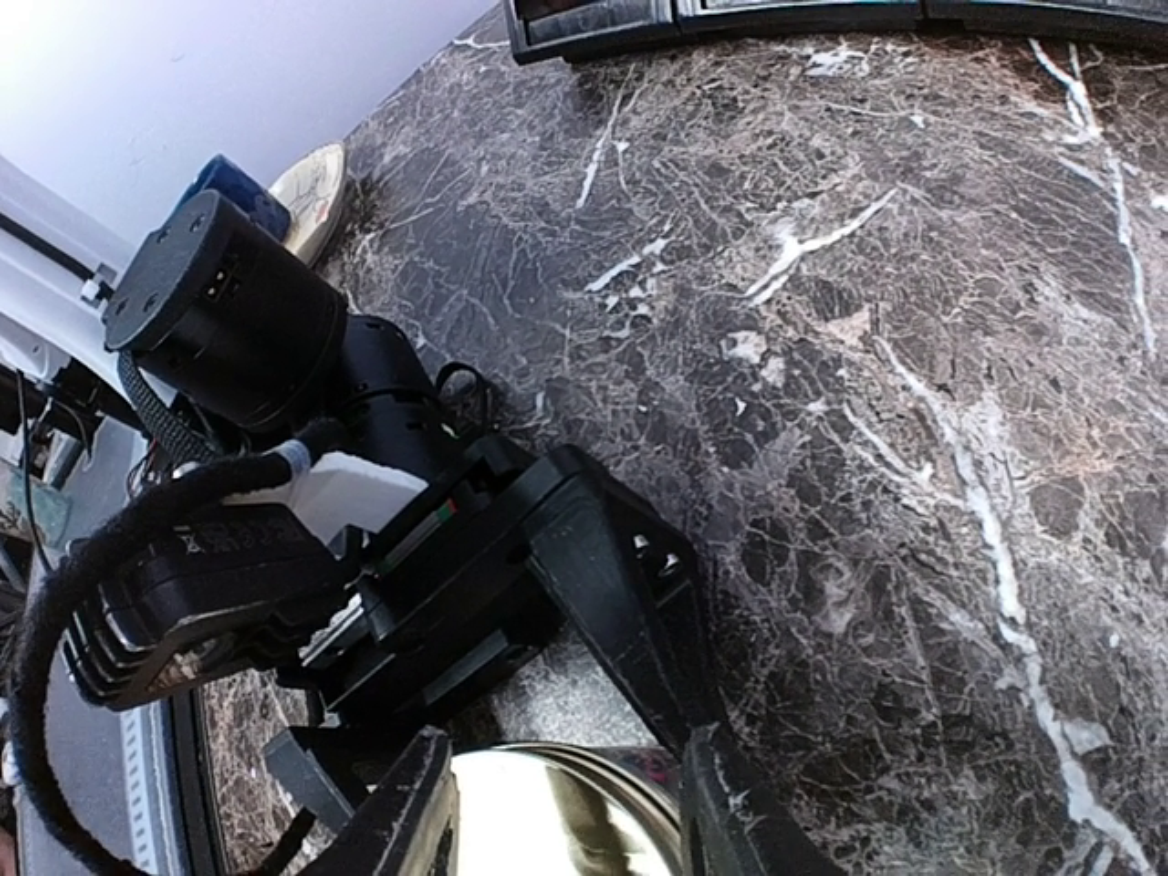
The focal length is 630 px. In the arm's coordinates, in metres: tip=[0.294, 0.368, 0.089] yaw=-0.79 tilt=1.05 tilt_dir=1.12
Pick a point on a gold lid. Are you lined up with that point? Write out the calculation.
Gold lid: pixel (548, 813)
Going straight down, the gripper lands at: (716, 752)
Error right in the image ≈ -0.020 m
Error up in the image ≈ -0.012 m
Image right, in the arm's axes = (cos(yaw), sin(yaw)) = (cos(-0.79), sin(-0.79)) = (0.704, -0.710)
Image up, in the arm's axes = (-sin(yaw), cos(yaw)) = (0.710, 0.704)
Move = error right × image right + error up × image up = -0.020 × (0.704, -0.710) + (-0.012) × (0.710, 0.704) = (-0.023, 0.006) m
New position = tip + move = (0.294, 0.368) + (-0.023, 0.006) = (0.271, 0.374) m
Distance to move = √((-0.023)² + 0.006²) = 0.024 m
Lined up (within 0.02 m)? 0.024 ≥ 0.02, so no
